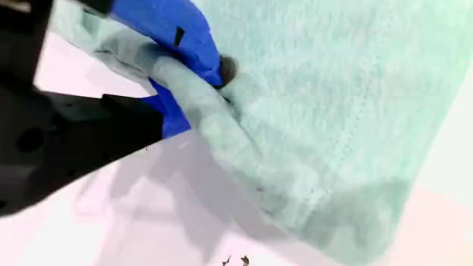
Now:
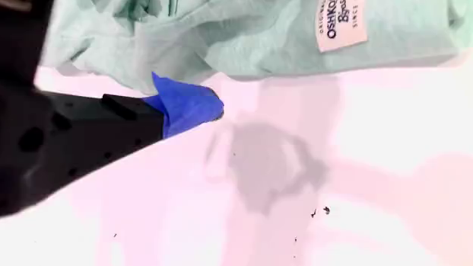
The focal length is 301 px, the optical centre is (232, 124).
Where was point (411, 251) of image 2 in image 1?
out of view
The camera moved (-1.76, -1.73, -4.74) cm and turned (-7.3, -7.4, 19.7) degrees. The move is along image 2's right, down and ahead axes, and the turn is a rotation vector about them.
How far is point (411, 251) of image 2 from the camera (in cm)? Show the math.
In image 1: out of view, so can't triangulate
Depth ~ 11.3 cm
